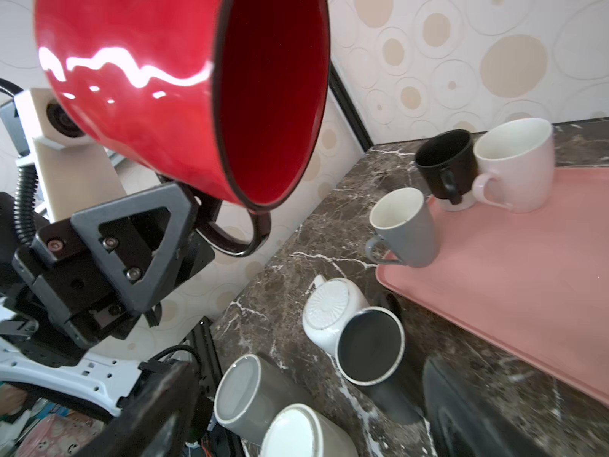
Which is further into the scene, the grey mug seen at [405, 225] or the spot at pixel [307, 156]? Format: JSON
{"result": "grey mug seen at [405, 225]"}
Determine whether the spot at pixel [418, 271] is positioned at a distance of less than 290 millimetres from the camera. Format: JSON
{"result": false}
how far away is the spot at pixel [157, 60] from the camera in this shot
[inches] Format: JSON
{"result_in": 2.8}
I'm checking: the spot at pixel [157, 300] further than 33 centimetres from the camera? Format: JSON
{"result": false}
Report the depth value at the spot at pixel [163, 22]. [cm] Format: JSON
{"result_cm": 6.8}
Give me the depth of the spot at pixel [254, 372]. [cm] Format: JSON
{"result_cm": 31.5}
